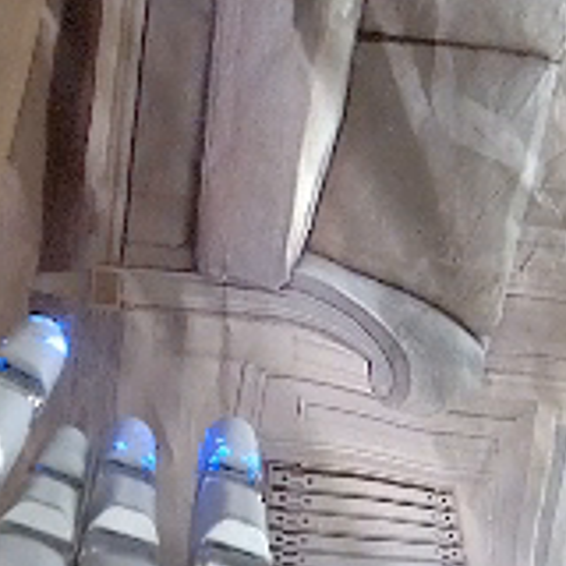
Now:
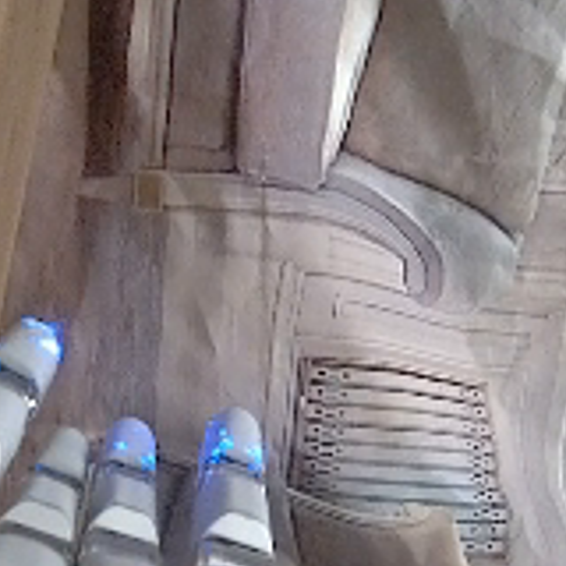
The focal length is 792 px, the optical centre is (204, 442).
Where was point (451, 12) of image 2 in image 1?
[414, 117]
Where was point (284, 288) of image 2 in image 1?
[245, 390]
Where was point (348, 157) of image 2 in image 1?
[311, 256]
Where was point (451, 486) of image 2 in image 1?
out of view
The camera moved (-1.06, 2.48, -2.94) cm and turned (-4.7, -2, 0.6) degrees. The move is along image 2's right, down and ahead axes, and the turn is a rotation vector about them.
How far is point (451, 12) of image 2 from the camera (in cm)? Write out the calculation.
Same point in image 1: (414, 117)
Lens distortion: small, but non-square pixels can throw off triangulation
Estimated depth ≈ 58.9 cm
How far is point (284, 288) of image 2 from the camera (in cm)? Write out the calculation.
Same point in image 1: (245, 390)
Lens distortion: small, but non-square pixels can throw off triangulation
Estimated depth ≈ 57.7 cm
